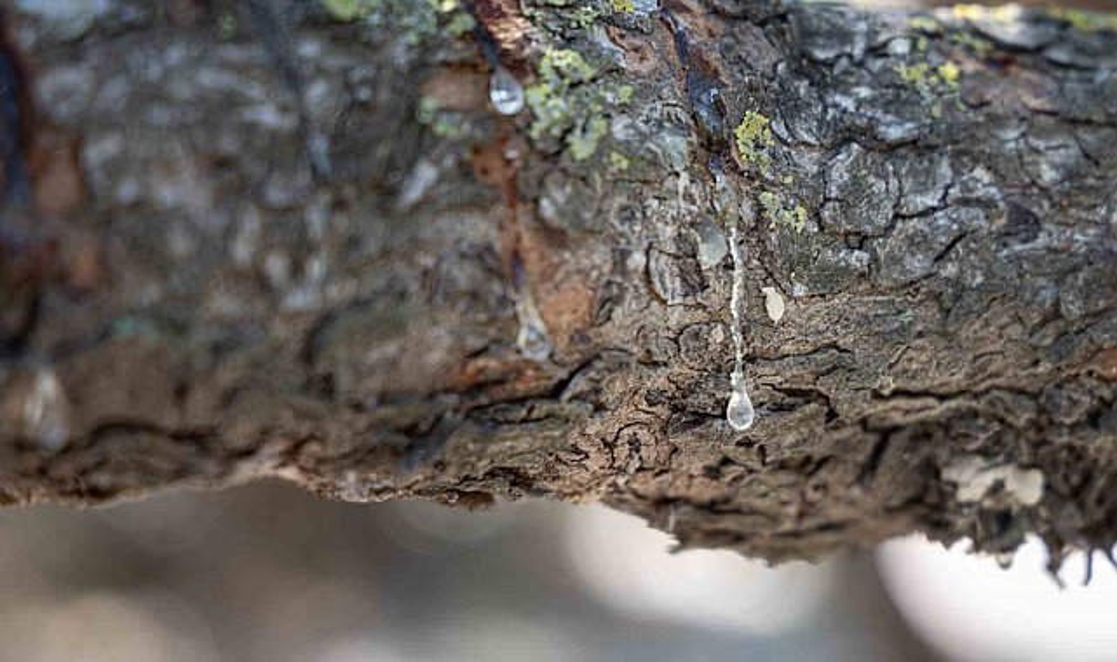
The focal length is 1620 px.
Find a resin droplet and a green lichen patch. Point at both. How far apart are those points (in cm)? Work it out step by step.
Resin droplet: at (736, 307), depth ≈ 27.0 cm
Green lichen patch: at (572, 103), depth ≈ 25.3 cm
Gap in the image plane ≈ 4.2 cm
Depth gap = 27.0 - 25.3 = 1.7 cm
Straight-line distance = √(gap in the image plane² + depth gap²) = √(4.2² + 1.7²) = 4.5 cm
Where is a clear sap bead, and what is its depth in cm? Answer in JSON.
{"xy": [47, 412], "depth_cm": 23.2}
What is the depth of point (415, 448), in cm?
25.3
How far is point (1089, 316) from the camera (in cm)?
29.5
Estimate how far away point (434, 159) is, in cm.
24.4
